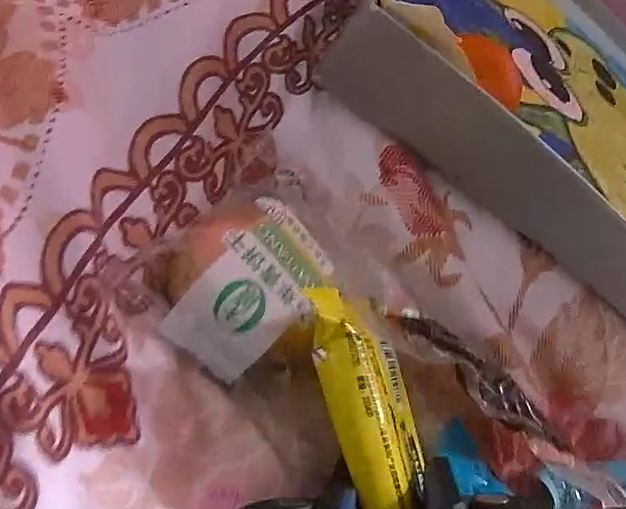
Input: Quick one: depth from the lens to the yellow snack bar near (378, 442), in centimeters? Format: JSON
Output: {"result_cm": 13.0}
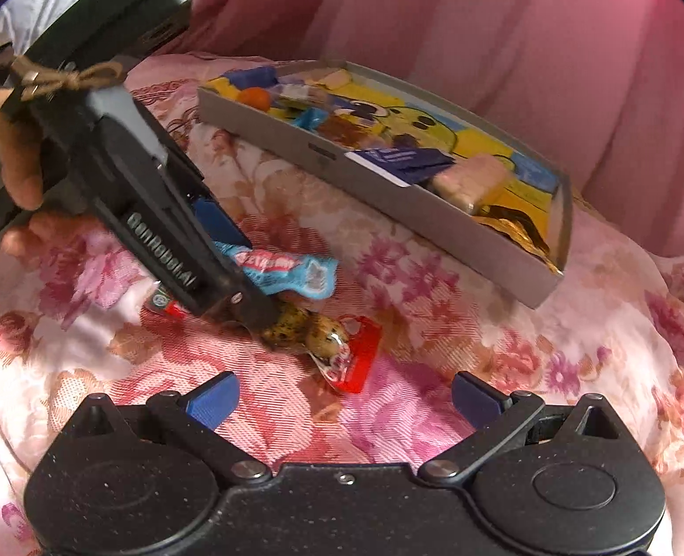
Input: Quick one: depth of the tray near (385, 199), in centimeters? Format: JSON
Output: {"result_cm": 21.8}
